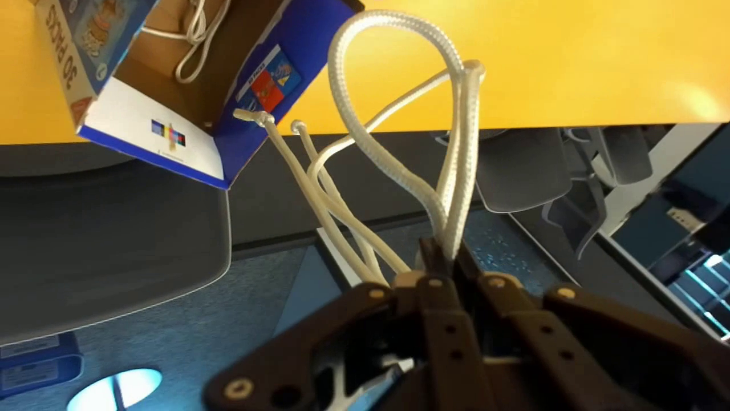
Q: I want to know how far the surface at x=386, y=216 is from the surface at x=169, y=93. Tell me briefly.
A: Straight line: 7.1 ft.
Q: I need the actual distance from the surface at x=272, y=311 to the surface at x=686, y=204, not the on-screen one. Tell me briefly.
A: roughly 11.0 ft
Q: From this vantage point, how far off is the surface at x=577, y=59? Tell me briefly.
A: 3.5 ft, roughly.
